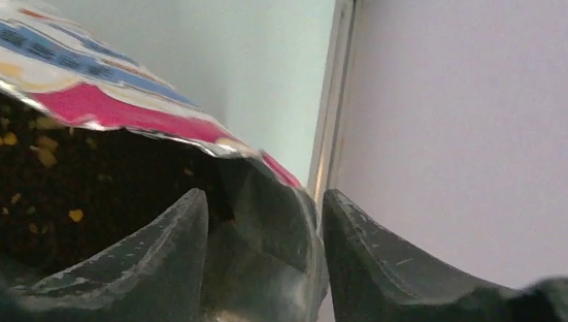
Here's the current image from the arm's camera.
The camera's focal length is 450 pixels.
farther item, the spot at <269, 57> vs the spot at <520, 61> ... spot at <269, 57>
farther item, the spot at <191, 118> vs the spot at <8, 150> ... spot at <8, 150>
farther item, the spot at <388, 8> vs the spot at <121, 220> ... spot at <388, 8>
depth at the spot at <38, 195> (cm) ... 32
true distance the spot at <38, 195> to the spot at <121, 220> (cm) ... 6
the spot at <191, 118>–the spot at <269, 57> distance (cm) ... 40
